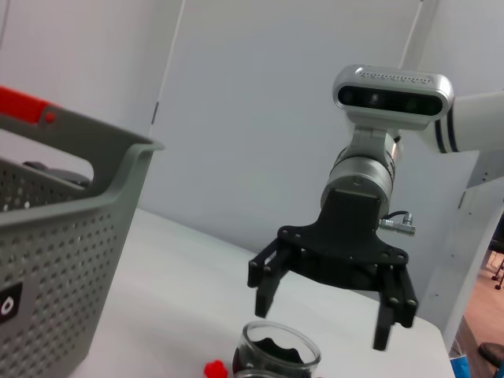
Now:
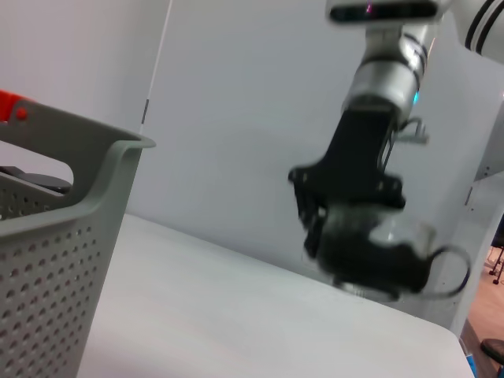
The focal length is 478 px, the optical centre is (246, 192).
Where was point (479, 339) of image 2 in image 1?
[478, 343]
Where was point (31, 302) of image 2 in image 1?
[61, 272]
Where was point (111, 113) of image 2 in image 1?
[124, 114]
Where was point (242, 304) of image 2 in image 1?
[239, 292]
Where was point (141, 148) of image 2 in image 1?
[152, 150]
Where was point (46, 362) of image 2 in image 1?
[69, 326]
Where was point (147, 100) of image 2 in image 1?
[157, 102]
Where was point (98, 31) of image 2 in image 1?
[115, 39]
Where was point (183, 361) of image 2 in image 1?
[183, 338]
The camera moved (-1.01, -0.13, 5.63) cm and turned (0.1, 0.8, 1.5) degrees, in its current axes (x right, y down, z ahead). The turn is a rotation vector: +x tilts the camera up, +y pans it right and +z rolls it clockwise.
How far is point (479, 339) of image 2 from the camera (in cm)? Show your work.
Same point in image 1: (478, 343)
Lens distortion: small
Without the rotation = (478, 343) rotated by (-0.1, -0.8, -1.5) degrees = (474, 337)
Parallax in x = 474 − 479 = -5 px, too small to triangulate
Depth ≈ 276.5 cm
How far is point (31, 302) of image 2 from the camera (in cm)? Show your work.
Same point in image 1: (61, 272)
Lens distortion: small
Without the rotation = (61, 272) rotated by (-0.1, -0.8, -1.5) degrees = (55, 278)
Parallax in x = 55 − 31 = 24 px
Pixels from centre = 55 − 246 = -191 px
Depth = (focal length × move right − pixels from centre × move ahead) / parallax = (478 × (-1.01) − (-191) × 5.63) / 24 = (-482.78 − (-1075.33)) / 24 = 592.55 / 24 = 24.7 cm
